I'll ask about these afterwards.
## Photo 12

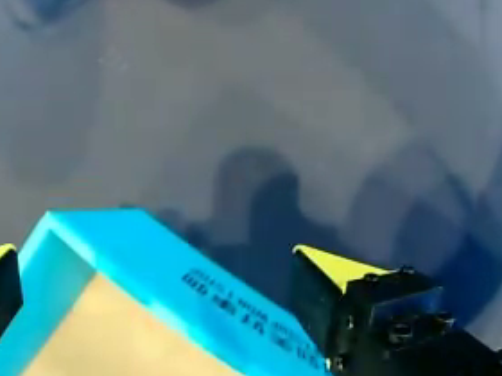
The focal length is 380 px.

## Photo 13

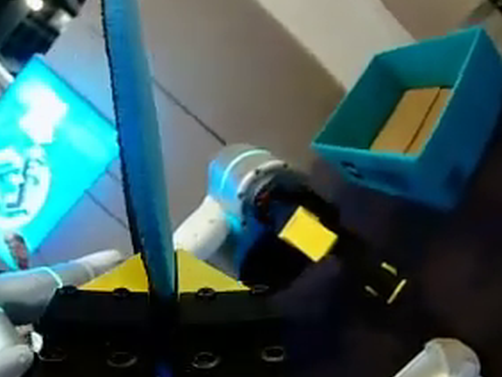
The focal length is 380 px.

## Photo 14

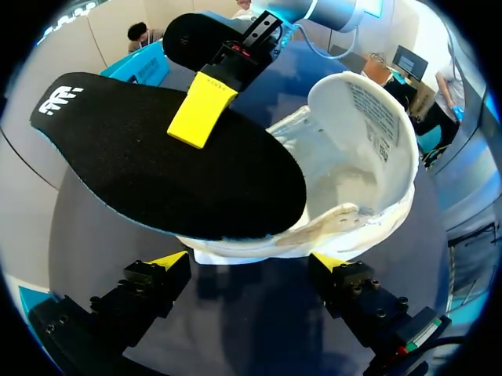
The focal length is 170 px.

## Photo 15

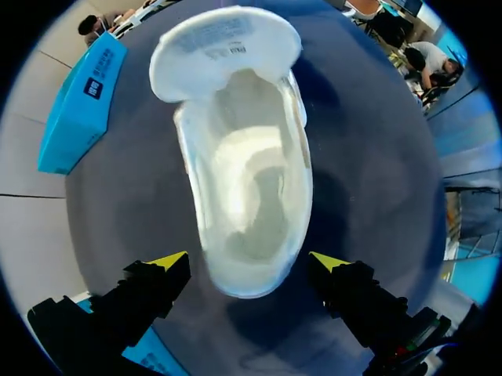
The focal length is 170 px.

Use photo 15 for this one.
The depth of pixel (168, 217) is 21.4cm.
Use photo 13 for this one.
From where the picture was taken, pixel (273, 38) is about 173.1cm away.
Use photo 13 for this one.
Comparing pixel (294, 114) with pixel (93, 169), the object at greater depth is pixel (294, 114).
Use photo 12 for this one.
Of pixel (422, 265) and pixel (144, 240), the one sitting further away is pixel (422, 265).
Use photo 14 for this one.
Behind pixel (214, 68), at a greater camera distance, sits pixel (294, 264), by 8.8cm.
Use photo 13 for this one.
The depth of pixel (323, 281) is 74.2cm.
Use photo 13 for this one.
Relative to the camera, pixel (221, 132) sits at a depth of 207.2cm.
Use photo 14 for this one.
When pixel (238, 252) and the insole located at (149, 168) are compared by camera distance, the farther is pixel (238, 252).
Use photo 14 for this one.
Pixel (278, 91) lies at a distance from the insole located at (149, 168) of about 33.4cm.
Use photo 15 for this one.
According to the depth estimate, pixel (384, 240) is 16.6cm from the camera.
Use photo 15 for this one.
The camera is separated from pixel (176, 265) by 8.4cm.
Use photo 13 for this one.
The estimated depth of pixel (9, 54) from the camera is 619.6cm.
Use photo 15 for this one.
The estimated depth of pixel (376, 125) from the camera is 17.2cm.
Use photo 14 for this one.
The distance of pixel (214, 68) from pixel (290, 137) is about 7.2cm.
